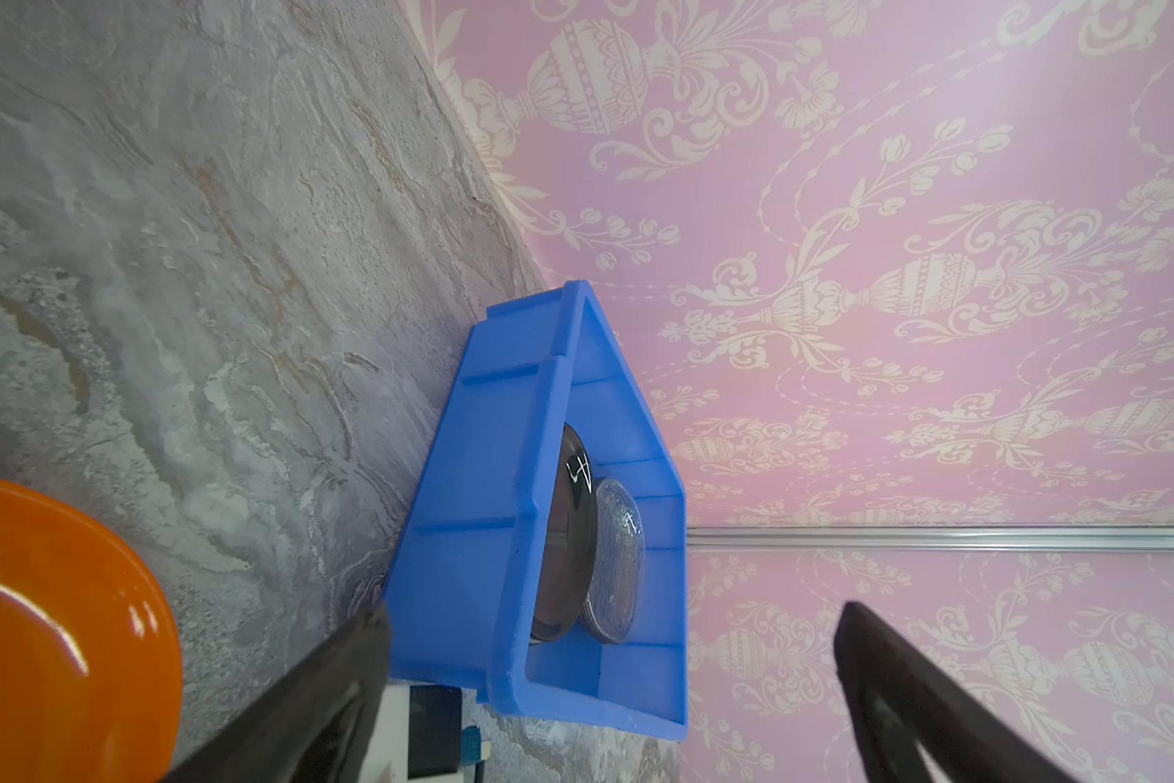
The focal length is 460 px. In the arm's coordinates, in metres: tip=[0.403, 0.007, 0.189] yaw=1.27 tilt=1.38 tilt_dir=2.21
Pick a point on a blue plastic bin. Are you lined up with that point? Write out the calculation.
Blue plastic bin: at (529, 459)
Going straight down, the gripper lands at: (120, 619)
Error right in the picture ≈ 0.107 m
Error up in the picture ≈ 0.067 m
Picture right, in the arm's axes = (cos(yaw), sin(yaw)) = (cos(1.27), sin(1.27)) = (0.296, 0.955)
Picture up, in the arm's axes = (-sin(yaw), cos(yaw)) = (-0.955, 0.296)
Move = error right × picture right + error up × picture up = 0.107 × (0.296, 0.955) + 0.067 × (-0.955, 0.296) = (-0.032, 0.122) m
Goal = tip + move = (0.403, 0.007) + (-0.032, 0.122) = (0.371, 0.129) m
Distance to move = √((-0.032)² + 0.122²) = 0.126 m
Lined up (within 0.02 m)? 0.126 ≥ 0.02, so no
